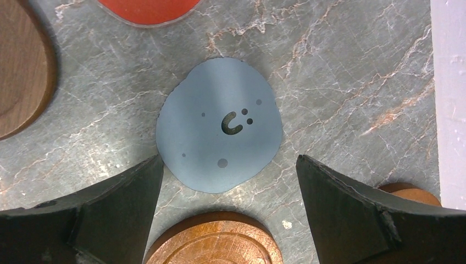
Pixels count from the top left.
<question>Should the camera pan left to bring the red coaster at column 144, row 12 to the centre of the shot?</question>
<answer>yes</answer>
<question>If a crop mistakenly cut the orange-brown ringed coaster at column 403, row 190 out of the photo, which half was removed, left or right?</question>
<answer>right</answer>
